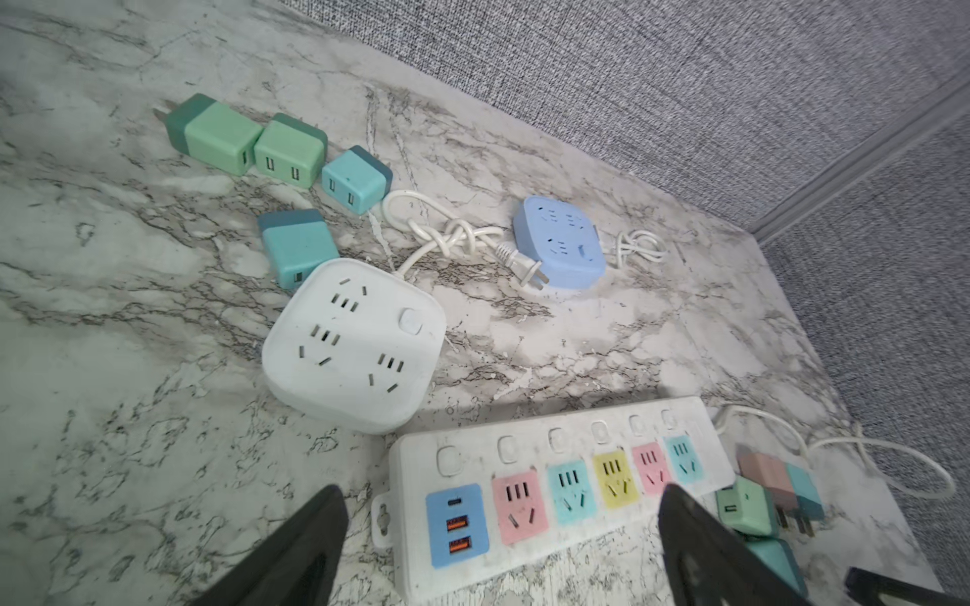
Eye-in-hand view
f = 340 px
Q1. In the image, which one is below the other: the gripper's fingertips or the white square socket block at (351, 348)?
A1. The gripper's fingertips

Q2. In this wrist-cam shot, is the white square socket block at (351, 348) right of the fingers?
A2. No

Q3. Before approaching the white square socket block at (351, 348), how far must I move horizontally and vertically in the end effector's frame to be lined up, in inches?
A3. Left 3.4 in, then down 1.0 in

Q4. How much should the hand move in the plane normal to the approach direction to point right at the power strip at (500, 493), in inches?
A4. Right 0.1 in, then down 3.8 in

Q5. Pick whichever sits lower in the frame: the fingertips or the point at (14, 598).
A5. The point at (14, 598)

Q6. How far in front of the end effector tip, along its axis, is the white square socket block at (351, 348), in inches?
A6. About 4.4 in

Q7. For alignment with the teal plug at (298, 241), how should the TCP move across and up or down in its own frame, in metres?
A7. Left 0.133 m, then up 0.023 m

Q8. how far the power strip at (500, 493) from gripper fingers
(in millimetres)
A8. About 122 mm

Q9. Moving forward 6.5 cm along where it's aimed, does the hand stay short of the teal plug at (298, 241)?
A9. Yes

